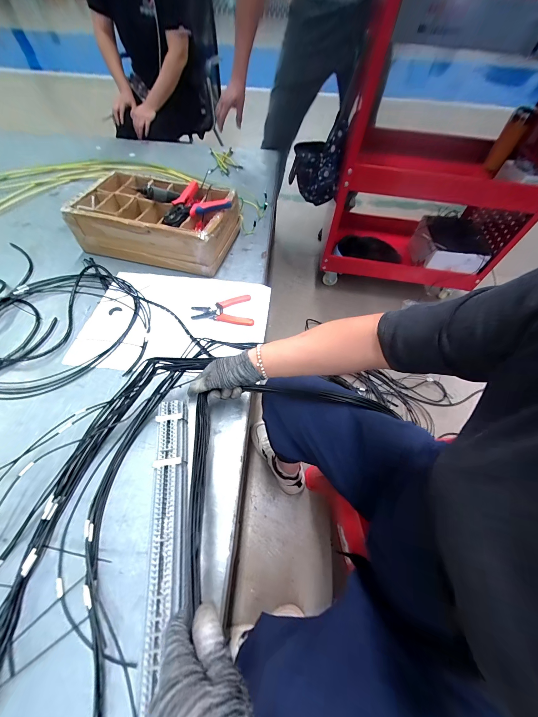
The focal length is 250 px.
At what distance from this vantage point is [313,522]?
773mm

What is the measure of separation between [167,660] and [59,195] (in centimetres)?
133.3

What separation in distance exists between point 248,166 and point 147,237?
851 millimetres

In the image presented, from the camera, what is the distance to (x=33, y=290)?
2.172 ft

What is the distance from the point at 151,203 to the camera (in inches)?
28.24

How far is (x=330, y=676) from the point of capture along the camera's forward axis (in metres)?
0.30

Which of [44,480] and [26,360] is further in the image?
[26,360]

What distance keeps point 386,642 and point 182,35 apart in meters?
2.29

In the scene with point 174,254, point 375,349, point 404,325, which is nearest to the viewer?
point 404,325

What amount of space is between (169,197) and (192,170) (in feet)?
2.84

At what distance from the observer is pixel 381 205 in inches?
77.55

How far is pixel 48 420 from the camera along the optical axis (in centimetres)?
47.4

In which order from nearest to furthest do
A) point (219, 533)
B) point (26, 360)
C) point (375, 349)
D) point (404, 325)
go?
point (404, 325) < point (375, 349) < point (219, 533) < point (26, 360)

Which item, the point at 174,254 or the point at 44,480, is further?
the point at 174,254

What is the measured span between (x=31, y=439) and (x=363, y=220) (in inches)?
69.06

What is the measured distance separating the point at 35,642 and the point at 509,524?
537 millimetres

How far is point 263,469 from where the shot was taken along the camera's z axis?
0.84 m

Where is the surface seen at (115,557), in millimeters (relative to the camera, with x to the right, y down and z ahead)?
(-221, 287, 364)

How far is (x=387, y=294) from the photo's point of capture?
1.35 metres

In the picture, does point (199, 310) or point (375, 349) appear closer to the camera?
point (375, 349)

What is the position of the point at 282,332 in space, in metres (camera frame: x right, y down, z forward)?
(0.066, -0.127, 1.223)

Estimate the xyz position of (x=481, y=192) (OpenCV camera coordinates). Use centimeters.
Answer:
(84.1, -65.8, 100.3)

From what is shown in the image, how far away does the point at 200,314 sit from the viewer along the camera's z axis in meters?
0.62
